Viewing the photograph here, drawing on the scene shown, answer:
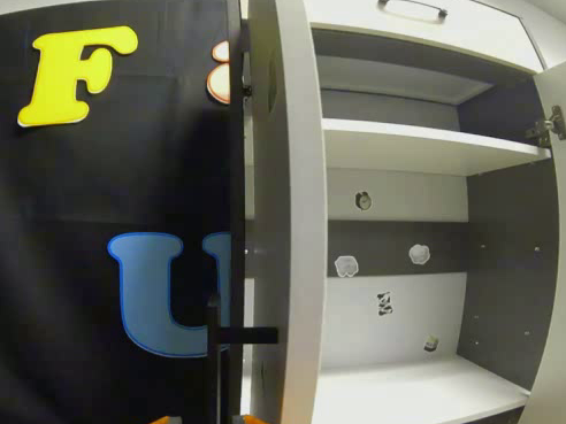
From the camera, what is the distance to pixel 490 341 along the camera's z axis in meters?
0.636

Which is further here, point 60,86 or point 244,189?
point 60,86

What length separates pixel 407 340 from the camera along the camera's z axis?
2.422 feet

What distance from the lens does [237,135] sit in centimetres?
39.3

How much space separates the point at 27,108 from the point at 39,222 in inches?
12.68

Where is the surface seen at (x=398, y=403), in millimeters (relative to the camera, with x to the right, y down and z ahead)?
(218, 356, 530)

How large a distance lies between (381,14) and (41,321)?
0.928m

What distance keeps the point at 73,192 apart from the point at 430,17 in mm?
783

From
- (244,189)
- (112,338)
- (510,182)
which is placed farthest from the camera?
(112,338)

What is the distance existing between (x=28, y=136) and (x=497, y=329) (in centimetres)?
112.1

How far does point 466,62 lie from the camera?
516 millimetres

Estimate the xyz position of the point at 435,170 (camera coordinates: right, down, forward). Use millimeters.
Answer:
(323, -102, 724)

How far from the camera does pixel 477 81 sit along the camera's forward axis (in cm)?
59.4

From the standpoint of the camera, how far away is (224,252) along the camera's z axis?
0.749 m

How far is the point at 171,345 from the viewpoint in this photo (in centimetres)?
71.2

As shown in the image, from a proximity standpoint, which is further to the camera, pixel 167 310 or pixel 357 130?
pixel 167 310

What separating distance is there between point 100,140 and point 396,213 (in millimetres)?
656

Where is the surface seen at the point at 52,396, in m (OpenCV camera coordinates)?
(-0.524, 0.497, 0.636)

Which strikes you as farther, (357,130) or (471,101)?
(471,101)

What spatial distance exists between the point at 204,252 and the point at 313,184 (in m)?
0.632

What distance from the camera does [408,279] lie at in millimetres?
744

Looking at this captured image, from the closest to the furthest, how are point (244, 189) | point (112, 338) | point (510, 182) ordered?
point (244, 189)
point (510, 182)
point (112, 338)

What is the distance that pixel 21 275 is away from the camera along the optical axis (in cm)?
65.0
